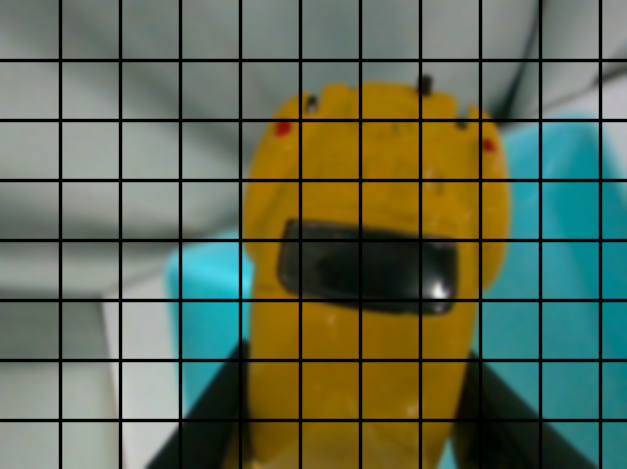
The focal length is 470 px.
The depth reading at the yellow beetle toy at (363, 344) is 7.1 cm.
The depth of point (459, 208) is 7.2 cm.
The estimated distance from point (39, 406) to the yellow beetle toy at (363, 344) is 35.2 cm.
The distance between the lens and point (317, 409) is 7.4 cm.
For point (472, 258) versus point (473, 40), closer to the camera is point (472, 258).
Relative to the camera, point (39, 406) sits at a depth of 33.2 cm.
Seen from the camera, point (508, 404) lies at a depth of 7.3 cm.
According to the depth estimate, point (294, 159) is 8.0 cm from the camera.
